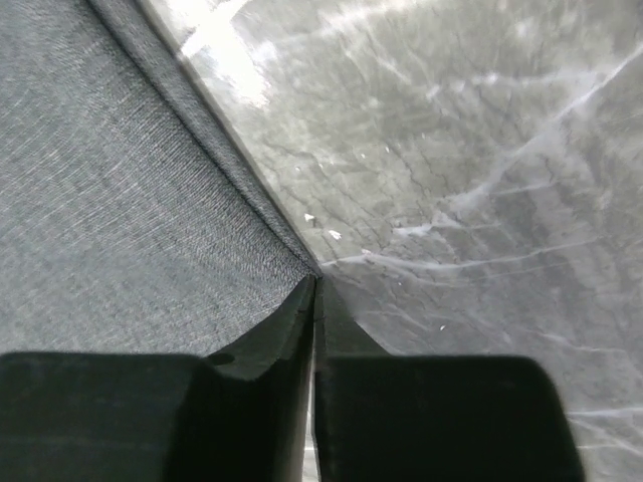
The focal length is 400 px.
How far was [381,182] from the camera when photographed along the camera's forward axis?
134 mm

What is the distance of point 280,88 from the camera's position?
0.417 ft

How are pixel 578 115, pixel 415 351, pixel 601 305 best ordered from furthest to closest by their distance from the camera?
pixel 415 351 > pixel 601 305 > pixel 578 115

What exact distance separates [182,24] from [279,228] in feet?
0.244

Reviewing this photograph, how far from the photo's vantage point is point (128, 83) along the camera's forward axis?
137mm

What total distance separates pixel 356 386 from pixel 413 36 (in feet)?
0.358

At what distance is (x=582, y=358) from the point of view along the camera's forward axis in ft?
0.484

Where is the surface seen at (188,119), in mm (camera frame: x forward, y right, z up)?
(139, -50, 42)

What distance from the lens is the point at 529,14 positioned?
0.344ft

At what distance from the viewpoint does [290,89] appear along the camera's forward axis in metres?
0.127

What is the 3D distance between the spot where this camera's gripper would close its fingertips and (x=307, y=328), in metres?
0.031

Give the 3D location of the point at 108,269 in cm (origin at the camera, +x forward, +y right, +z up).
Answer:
(17.8, -10.1, -1.4)

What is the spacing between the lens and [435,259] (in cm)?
14.2

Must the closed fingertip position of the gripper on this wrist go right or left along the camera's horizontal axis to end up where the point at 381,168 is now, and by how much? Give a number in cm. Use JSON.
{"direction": "right", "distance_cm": 2.3}

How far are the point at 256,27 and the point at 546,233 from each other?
114mm

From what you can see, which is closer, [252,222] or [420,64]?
[420,64]

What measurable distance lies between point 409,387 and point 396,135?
0.105m

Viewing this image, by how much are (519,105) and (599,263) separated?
0.060 metres

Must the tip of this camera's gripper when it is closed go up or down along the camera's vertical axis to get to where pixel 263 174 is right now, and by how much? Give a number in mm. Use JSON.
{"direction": "up", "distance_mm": 42}

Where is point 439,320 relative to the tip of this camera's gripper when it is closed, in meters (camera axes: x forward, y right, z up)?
(0.004, 0.048, -0.013)

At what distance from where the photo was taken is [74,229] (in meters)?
0.172

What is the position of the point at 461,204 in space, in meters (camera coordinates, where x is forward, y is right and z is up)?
(0.131, 0.044, 0.011)

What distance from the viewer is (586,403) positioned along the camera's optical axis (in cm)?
15.6

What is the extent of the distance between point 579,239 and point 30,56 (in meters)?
0.200

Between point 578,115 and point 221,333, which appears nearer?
point 578,115

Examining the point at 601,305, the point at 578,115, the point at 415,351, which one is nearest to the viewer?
the point at 578,115

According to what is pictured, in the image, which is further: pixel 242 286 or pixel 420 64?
pixel 242 286
